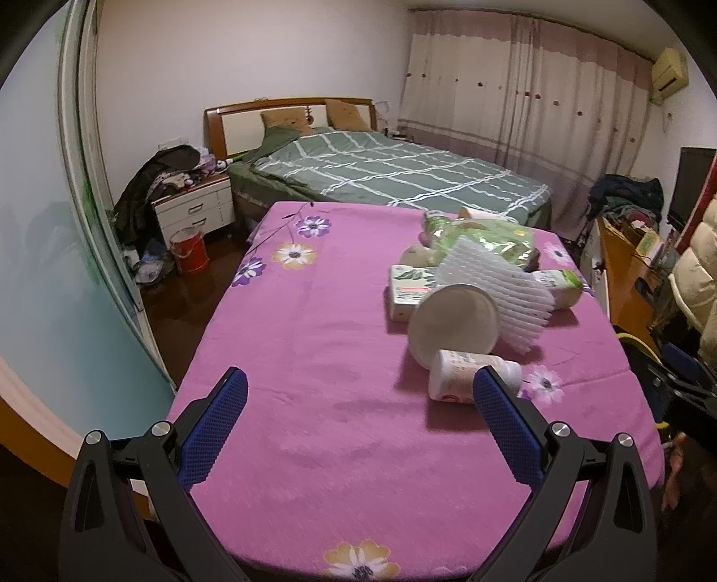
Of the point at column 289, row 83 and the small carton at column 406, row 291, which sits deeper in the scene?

Probably the point at column 289, row 83.

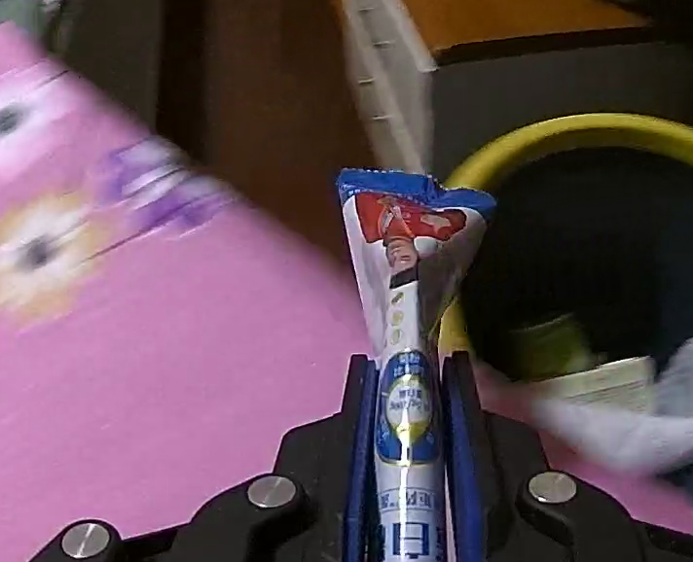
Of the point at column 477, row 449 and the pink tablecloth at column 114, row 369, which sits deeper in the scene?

Probably the pink tablecloth at column 114, row 369.

